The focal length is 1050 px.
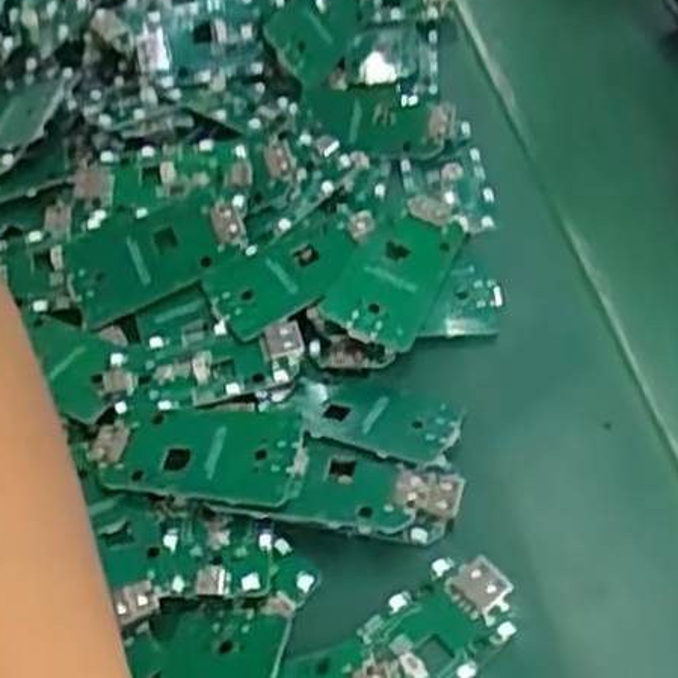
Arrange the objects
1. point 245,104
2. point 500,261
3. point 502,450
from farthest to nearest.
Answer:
1. point 245,104
2. point 500,261
3. point 502,450

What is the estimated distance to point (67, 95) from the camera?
40.6 centimetres

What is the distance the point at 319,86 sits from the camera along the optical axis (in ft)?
1.363

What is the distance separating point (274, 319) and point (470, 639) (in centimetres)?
12.3

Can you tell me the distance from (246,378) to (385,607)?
0.284 feet

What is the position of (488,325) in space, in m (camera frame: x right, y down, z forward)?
(0.049, -0.005, 0.344)

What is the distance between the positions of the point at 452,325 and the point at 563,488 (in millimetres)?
66

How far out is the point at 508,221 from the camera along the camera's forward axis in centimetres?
37.3

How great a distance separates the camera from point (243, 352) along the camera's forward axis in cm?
34.2

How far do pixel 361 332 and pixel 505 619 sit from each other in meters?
0.100

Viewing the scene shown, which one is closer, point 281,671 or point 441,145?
point 281,671

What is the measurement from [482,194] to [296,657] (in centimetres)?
18.1

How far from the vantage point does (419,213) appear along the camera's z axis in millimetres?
366

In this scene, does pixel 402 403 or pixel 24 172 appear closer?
pixel 402 403

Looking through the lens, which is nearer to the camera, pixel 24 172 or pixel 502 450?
pixel 502 450

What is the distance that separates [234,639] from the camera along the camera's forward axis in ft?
0.939

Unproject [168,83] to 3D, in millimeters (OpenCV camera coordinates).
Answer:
(-67, -100, 407)

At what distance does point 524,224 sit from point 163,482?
0.511ft

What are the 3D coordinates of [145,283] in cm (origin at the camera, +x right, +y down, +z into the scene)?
(-6.7, -1.9, 36.1)

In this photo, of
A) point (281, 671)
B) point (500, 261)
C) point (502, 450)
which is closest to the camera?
point (281, 671)

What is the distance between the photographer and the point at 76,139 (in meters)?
0.402

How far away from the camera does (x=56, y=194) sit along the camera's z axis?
0.385 meters

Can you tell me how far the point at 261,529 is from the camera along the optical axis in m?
0.304
